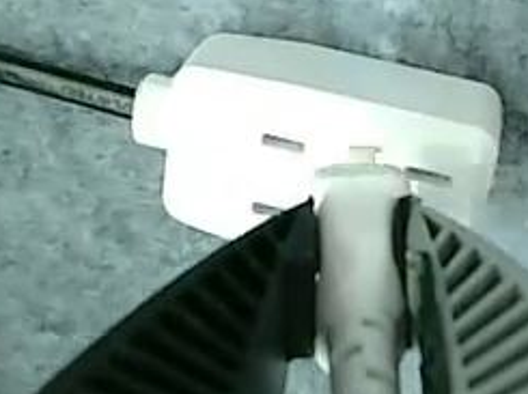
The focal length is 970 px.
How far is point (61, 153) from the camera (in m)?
0.181
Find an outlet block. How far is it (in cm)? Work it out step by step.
Pixel: (322, 128)
Edges: (134, 136), (498, 136)
Size in the image = 498 - 134 = 364 px
Real size ~ 6.0 cm
Depth = focal length * real size / size in the image = 970 * 6.0 / 364 = 16.0 cm
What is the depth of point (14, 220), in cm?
18.9
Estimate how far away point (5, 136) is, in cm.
18.2
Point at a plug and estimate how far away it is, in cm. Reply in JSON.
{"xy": [365, 291], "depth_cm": 12.5}
